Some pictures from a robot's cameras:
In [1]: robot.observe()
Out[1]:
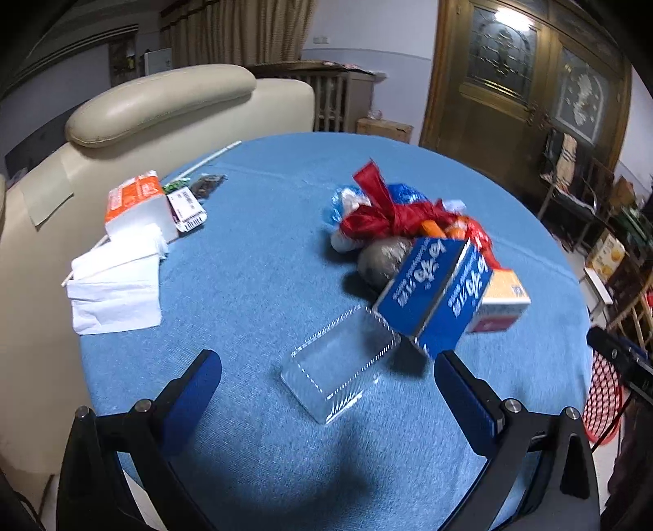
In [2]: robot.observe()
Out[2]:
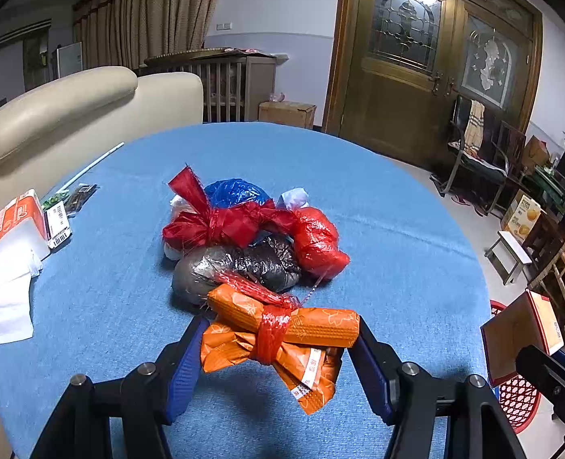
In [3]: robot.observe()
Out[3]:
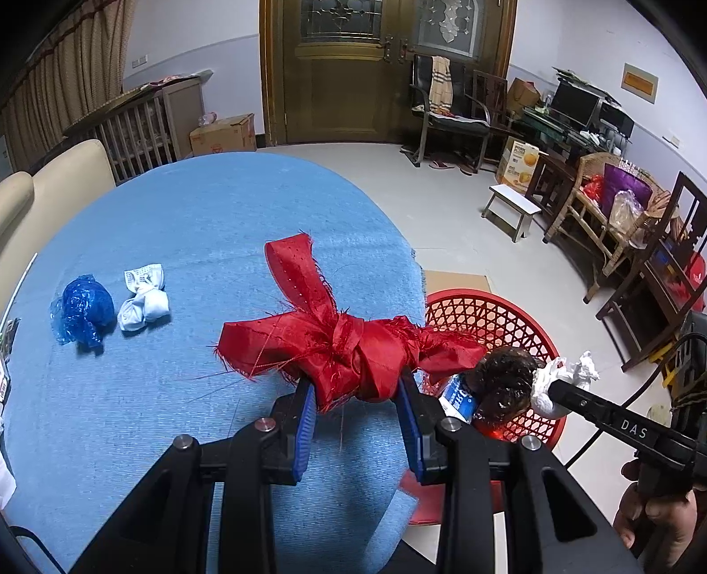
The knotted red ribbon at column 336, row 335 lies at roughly 112 mm from the camera.
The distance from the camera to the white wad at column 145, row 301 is 211 mm.
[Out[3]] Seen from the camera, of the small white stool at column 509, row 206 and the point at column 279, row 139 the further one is the point at column 279, row 139.
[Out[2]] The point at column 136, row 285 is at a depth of 234 mm.
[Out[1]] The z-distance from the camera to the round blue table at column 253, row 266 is 271 mm.
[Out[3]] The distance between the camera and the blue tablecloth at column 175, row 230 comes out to 338 mm.
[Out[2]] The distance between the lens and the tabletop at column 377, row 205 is 399 mm.
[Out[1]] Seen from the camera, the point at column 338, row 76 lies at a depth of 1506 mm.
